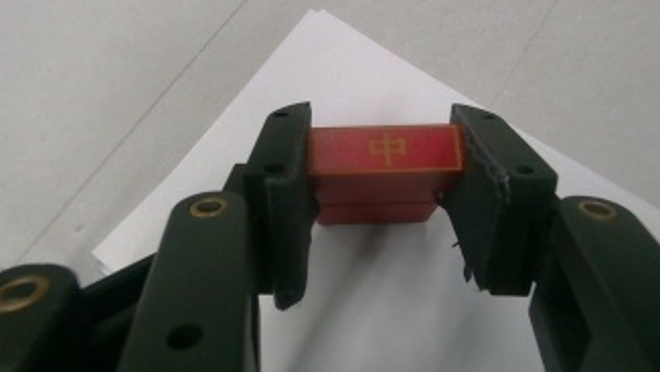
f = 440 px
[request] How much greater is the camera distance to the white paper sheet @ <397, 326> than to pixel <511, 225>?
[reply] Roughly 3.7 centimeters.
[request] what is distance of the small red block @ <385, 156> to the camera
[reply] Roughly 9.8 centimeters.
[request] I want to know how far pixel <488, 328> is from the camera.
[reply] Roughly 11.6 centimeters.
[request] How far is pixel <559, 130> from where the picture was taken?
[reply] Roughly 13.2 centimeters.
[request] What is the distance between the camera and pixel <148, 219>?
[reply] Roughly 13.1 centimeters.
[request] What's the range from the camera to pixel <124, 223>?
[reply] Roughly 13.1 centimeters.
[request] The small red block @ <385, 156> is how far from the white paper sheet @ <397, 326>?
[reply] Roughly 4.9 centimeters.
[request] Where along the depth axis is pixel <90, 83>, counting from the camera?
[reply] Roughly 14.7 centimeters.
